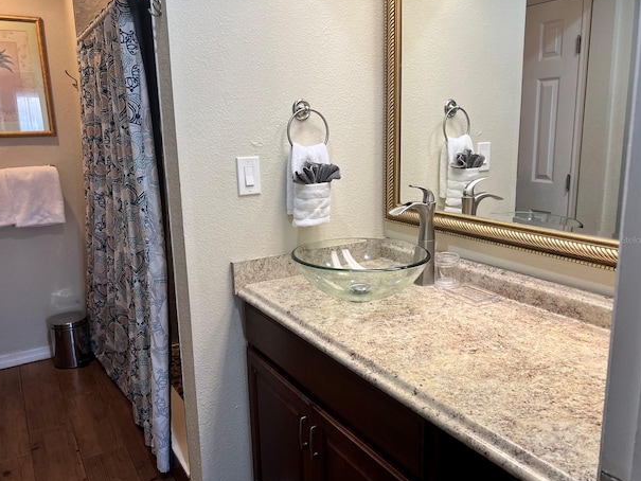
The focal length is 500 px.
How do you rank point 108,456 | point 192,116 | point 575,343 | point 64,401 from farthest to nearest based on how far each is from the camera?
point 64,401 → point 108,456 → point 192,116 → point 575,343

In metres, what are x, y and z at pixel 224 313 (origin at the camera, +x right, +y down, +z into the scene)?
(-0.30, 0.23, 1.59)

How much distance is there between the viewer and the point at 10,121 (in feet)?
8.86

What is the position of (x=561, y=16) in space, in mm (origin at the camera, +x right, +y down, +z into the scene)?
(632, -589, 1322)

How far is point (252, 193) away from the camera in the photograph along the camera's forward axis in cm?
156

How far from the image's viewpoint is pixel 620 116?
45.9 inches

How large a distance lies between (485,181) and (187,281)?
966 millimetres

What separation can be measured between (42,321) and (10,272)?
348mm

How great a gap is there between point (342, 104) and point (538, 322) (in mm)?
917

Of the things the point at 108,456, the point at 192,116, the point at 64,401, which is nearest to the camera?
the point at 192,116

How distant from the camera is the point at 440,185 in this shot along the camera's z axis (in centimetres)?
169

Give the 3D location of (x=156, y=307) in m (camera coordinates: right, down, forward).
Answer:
(-0.59, 0.24, 1.82)

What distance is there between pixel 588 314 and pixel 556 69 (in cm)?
64

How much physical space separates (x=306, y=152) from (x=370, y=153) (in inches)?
11.9

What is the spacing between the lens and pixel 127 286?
83.5 inches

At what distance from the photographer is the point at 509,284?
1411 millimetres

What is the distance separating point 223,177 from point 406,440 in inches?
35.4

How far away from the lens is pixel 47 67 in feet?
9.07

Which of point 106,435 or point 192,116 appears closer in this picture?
point 192,116

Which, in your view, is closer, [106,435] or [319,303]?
[319,303]

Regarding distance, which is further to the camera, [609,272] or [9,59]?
[9,59]

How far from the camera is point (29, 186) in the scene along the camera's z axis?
269 cm

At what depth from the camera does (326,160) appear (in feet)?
5.31
